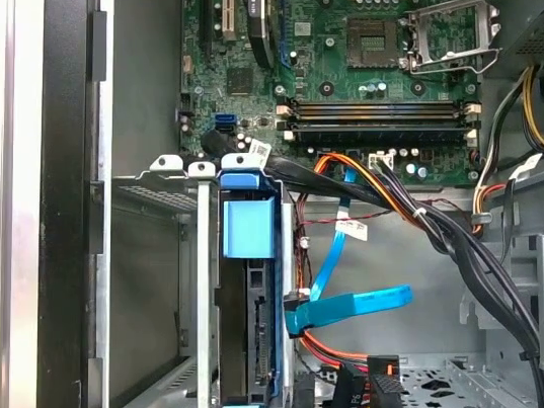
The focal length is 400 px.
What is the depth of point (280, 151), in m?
0.326
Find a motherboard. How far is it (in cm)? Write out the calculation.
Position in the image: (299, 72)
Edges: (181, 89), (477, 89)
Size in pixels = 477 - 181 = 296 px
Actual size ≈ 24.2 cm
Depth = focal length * actual size / size in pixels = 400 * 24.2 / 296 = 32.7 cm
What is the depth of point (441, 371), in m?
0.319
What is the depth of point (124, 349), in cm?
22.6
